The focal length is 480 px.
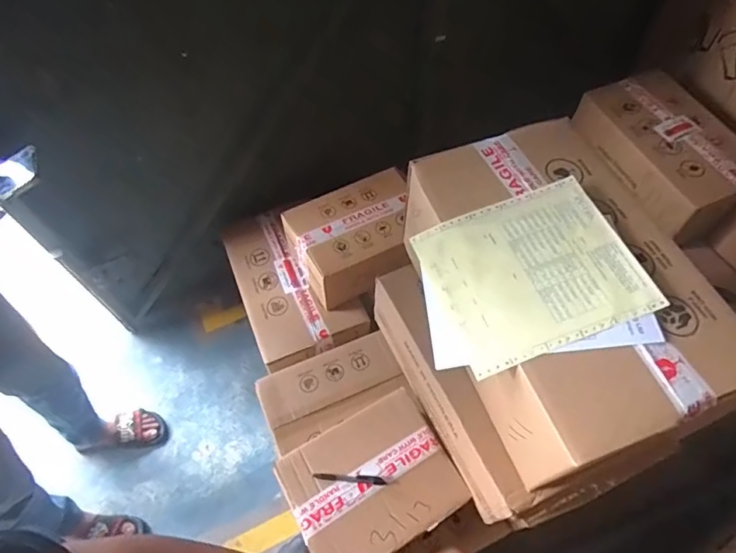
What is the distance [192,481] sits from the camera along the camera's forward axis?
57.67 inches

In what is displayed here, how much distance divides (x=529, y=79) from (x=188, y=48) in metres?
1.029

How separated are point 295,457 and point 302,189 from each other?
84.2 cm

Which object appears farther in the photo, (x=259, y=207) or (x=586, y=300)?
(x=259, y=207)

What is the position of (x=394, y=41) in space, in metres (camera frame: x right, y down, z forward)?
(0.070, -0.616, 1.269)

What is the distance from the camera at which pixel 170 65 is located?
116.4cm

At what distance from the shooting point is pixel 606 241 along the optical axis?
0.700 meters

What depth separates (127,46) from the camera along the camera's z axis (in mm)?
1088

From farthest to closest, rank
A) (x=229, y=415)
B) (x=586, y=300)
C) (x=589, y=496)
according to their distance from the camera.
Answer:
(x=229, y=415) → (x=589, y=496) → (x=586, y=300)

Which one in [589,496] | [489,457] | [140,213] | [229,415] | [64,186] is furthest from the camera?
[229,415]

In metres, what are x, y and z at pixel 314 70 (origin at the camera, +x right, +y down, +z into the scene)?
(-0.140, -0.533, 1.251)

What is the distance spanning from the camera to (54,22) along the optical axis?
37.27 inches

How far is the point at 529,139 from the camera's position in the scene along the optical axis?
0.816 meters

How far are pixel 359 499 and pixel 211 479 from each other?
0.787m

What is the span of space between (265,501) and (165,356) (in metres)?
0.623

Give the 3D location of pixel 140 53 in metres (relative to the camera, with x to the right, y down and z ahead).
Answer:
(-0.524, -0.512, 1.113)

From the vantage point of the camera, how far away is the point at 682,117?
1.403 m

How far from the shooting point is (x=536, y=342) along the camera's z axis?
631 millimetres

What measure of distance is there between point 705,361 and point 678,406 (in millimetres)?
91

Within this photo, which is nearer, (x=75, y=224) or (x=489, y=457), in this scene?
(x=489, y=457)

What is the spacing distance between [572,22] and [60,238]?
1.613m

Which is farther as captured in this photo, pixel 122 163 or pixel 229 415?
pixel 229 415

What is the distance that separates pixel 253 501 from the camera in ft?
4.819
